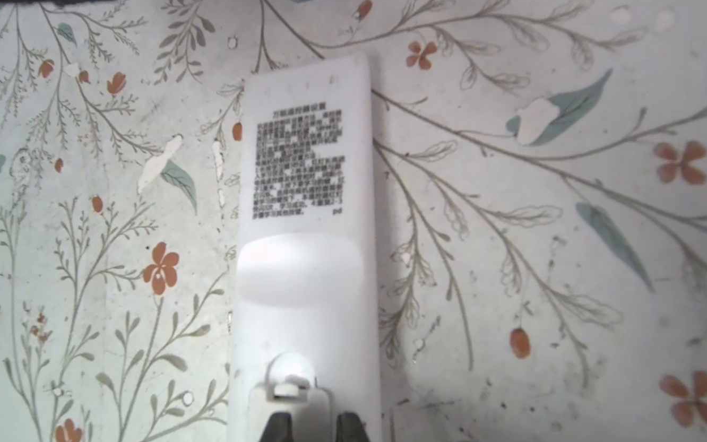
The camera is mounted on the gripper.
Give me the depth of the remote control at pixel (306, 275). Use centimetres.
About 10.9 centimetres from the camera.
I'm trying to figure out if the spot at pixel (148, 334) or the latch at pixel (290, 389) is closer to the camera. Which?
Looks like the latch at pixel (290, 389).
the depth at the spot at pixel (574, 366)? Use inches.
Roughly 4.3 inches.
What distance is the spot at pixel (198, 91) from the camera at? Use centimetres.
That's 16.0 centimetres.
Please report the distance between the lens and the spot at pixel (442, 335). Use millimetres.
The depth is 118 millimetres.
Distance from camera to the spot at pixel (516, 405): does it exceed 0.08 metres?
yes
